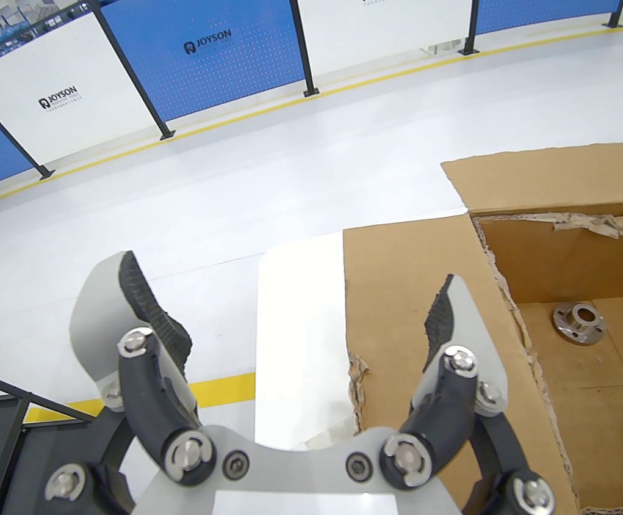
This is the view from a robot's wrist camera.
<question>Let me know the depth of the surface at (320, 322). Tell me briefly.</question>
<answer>The estimated depth of the surface at (320, 322) from the camera is 43.4 cm.</answer>
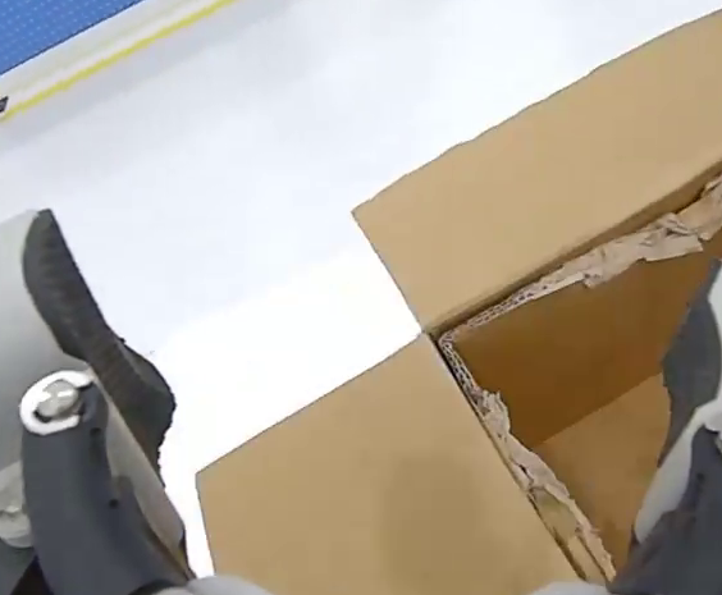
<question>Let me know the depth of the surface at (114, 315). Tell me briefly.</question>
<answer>The estimated depth of the surface at (114, 315) from the camera is 163.4 cm.</answer>
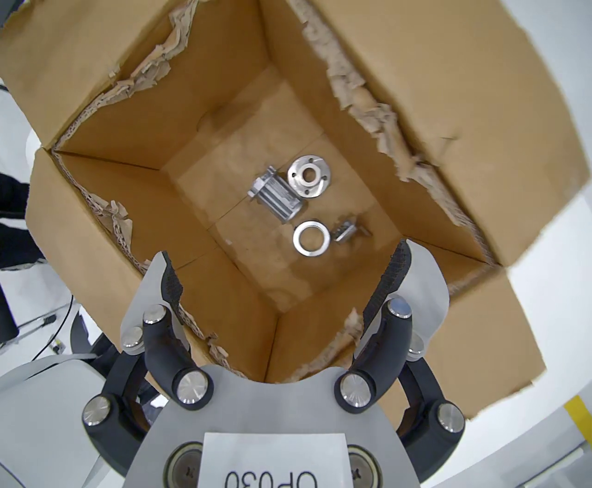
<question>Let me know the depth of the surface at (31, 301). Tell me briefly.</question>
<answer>The estimated depth of the surface at (31, 301) from the camera is 112.0 cm.</answer>
